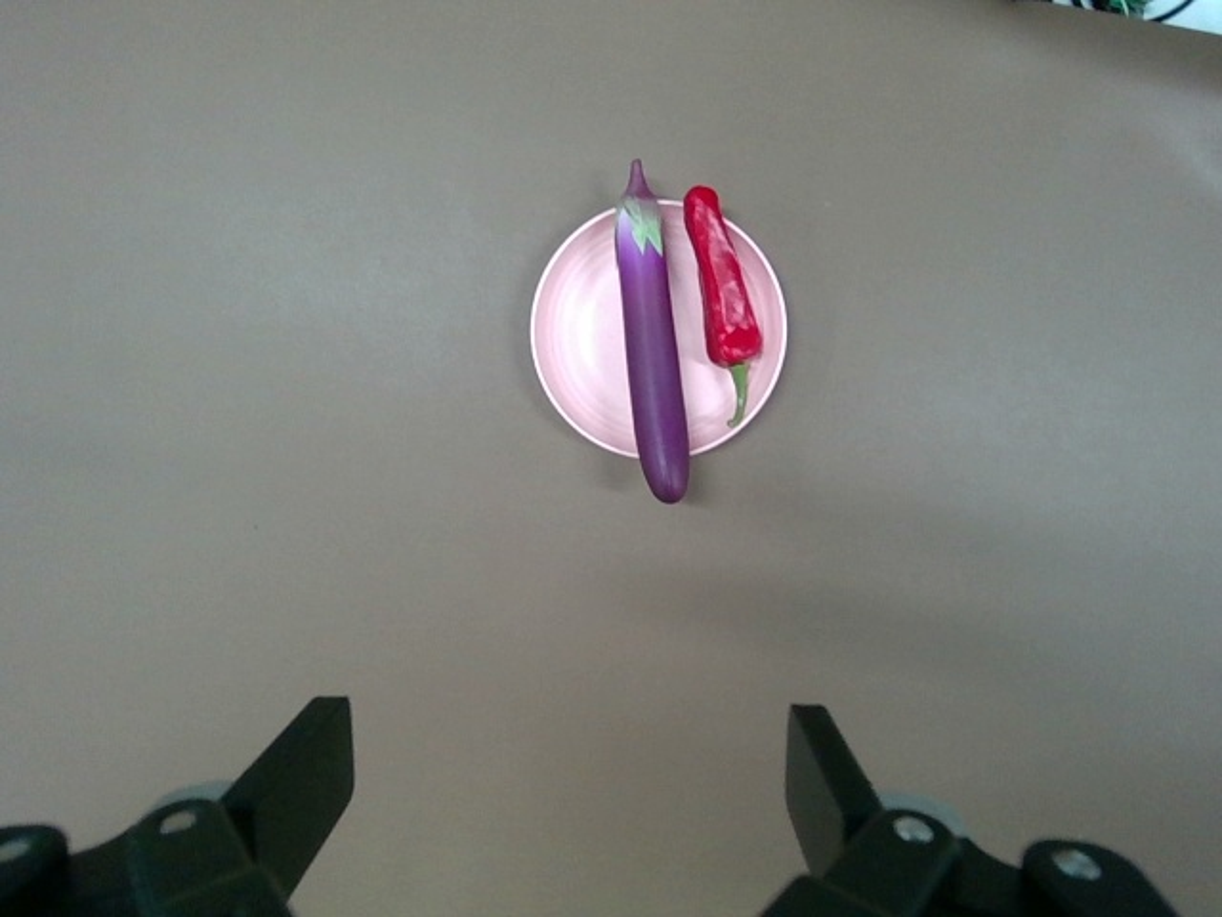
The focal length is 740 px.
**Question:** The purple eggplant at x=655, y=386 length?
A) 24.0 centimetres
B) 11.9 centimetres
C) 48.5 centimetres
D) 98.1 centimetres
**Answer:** A

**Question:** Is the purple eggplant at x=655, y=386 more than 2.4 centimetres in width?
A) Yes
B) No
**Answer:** A

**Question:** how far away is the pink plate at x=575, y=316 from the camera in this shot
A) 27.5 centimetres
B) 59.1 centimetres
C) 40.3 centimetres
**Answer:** B

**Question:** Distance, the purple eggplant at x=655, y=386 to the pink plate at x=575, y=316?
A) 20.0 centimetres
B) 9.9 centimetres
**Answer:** B

